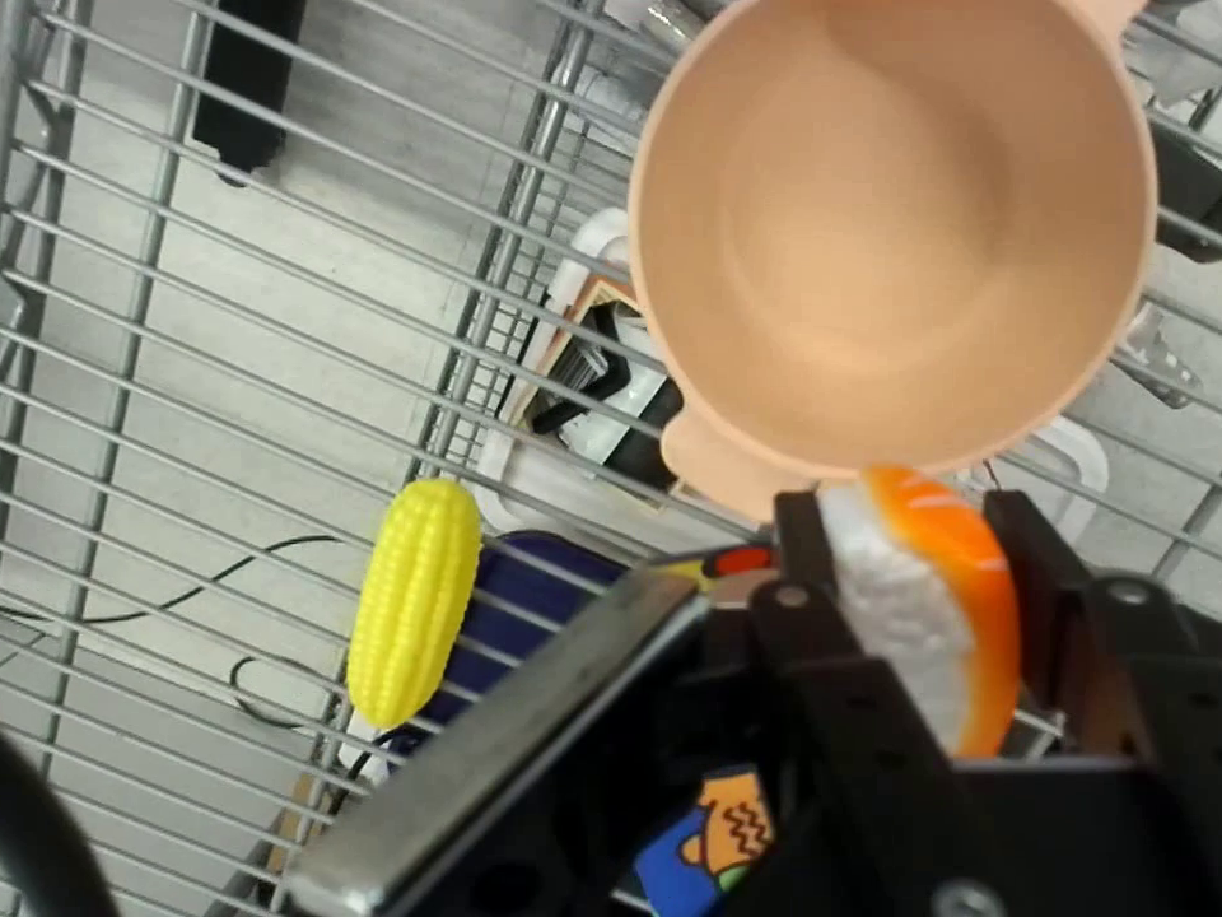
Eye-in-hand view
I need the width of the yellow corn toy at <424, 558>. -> 3.1 cm, roughly.
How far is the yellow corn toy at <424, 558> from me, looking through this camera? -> That's 27.6 cm.
